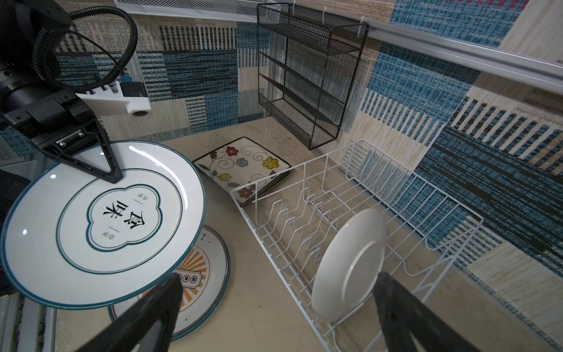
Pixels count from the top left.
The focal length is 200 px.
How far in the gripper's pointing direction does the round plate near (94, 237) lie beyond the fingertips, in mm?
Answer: 119 mm
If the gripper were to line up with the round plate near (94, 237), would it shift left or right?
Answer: left
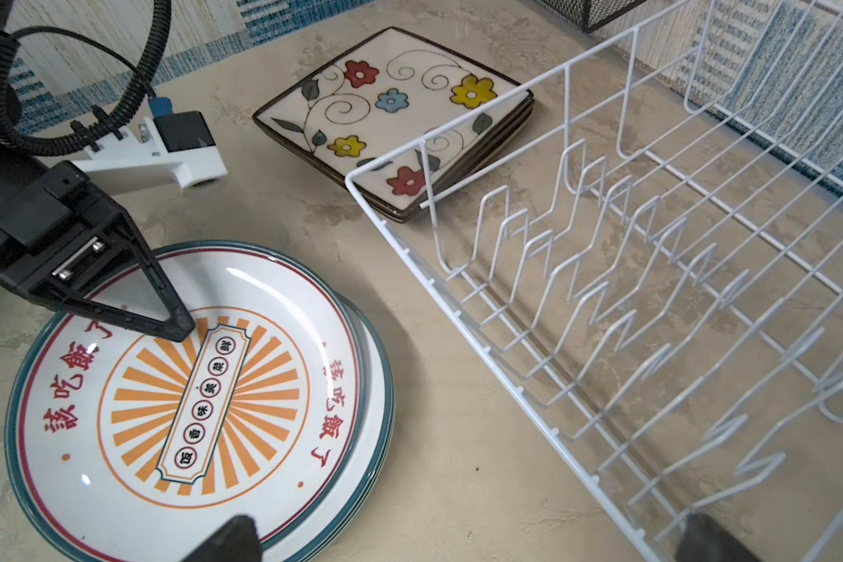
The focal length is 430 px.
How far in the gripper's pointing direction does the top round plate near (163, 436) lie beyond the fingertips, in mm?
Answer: 171 mm
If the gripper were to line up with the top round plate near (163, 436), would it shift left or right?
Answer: left
